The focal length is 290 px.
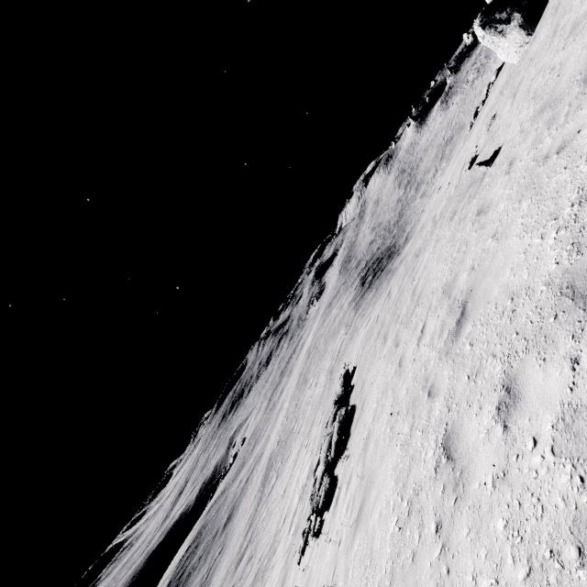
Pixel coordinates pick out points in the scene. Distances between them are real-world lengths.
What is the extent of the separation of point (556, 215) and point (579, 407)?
262 cm

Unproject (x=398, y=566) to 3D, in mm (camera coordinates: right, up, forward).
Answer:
(1229, -3192, 3434)

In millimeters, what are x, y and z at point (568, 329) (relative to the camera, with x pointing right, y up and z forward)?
(2382, -314, 2545)

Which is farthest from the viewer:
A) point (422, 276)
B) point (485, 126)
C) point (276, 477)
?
point (276, 477)

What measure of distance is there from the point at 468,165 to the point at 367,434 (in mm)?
12256

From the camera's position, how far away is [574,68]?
530 cm

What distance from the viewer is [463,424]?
347cm

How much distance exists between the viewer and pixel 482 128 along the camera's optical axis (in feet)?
50.3

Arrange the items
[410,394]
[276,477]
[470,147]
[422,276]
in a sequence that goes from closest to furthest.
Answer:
1. [410,394]
2. [422,276]
3. [470,147]
4. [276,477]

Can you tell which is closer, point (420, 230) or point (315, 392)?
point (420, 230)

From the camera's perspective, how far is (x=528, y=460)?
7.58 feet

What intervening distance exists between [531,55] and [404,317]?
400 inches

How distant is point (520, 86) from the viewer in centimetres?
965

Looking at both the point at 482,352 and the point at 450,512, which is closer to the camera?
the point at 450,512

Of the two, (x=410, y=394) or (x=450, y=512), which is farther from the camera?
(x=410, y=394)

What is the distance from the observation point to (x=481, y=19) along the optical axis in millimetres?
12672

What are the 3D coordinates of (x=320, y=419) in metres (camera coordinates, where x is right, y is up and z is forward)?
(2.22, -10.35, 24.09)

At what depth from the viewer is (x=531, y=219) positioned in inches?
165

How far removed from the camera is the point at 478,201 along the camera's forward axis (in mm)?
7703

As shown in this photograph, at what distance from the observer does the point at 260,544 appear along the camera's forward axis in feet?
79.8

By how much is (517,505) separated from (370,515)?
3.57m

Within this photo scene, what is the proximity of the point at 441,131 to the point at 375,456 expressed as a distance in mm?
75110

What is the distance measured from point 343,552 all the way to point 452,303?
533cm
